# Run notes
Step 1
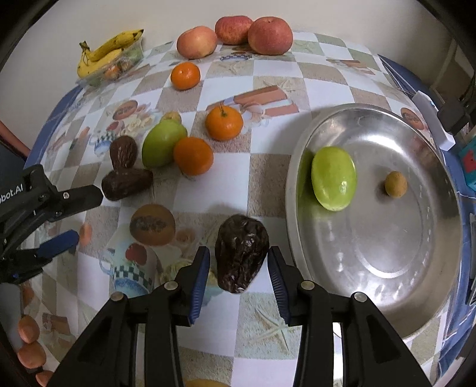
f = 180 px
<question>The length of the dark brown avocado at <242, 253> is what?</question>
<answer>roughly 5.1 cm</answer>
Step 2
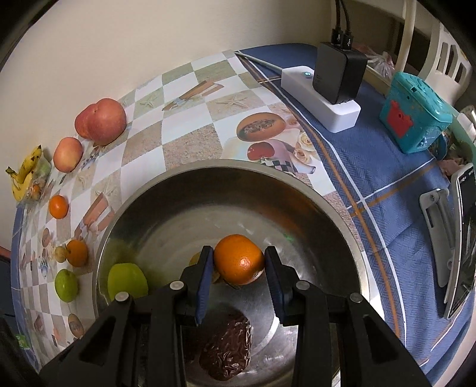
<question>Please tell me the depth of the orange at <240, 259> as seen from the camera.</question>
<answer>roughly 10.7 cm</answer>
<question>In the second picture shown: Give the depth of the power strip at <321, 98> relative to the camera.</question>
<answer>roughly 16.6 cm</answer>
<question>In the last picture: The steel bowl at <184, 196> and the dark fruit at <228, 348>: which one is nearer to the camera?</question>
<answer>the dark fruit</answer>
